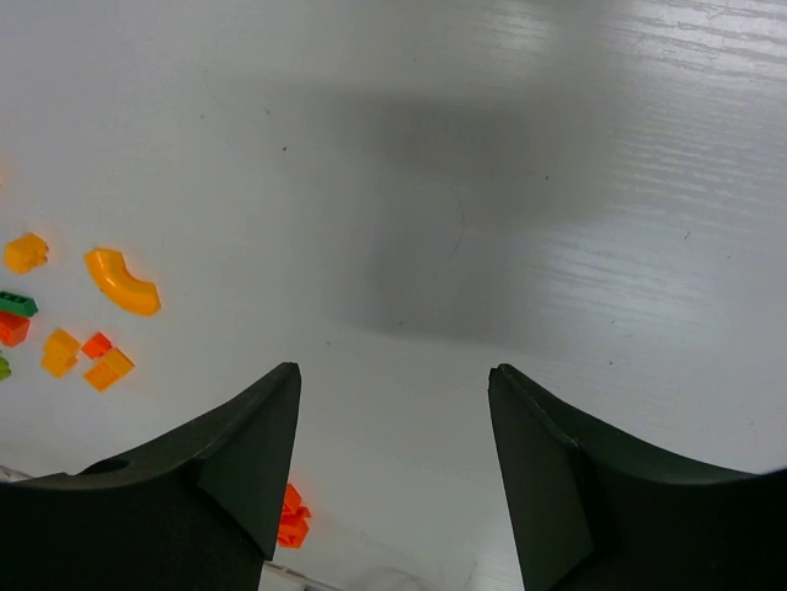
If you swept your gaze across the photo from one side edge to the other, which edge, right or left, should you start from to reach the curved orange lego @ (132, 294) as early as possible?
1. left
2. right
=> 1. left
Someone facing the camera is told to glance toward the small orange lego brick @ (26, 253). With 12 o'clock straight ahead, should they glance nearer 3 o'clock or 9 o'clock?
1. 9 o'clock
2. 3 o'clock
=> 2. 3 o'clock
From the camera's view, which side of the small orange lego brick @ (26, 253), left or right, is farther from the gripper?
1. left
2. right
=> 1. left
